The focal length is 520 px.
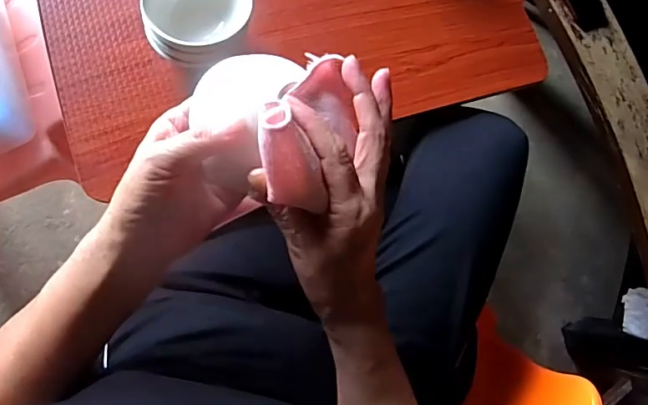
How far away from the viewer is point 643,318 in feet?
2.926

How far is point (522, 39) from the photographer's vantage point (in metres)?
0.613

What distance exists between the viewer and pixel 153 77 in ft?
1.659

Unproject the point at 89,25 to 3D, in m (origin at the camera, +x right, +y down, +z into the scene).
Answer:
(-0.249, -0.198, 0.497)

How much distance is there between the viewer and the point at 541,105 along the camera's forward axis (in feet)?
3.930

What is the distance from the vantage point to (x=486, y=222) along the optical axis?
0.526 m

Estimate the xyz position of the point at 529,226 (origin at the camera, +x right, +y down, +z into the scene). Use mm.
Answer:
(521, 56, 1216)

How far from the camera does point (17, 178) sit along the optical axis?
1.888 feet

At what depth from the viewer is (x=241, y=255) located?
51.4cm

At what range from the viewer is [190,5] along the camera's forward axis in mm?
465

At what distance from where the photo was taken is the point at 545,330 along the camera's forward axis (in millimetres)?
1212

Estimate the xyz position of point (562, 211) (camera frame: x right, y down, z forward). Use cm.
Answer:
(61.0, 1.7, 119.8)
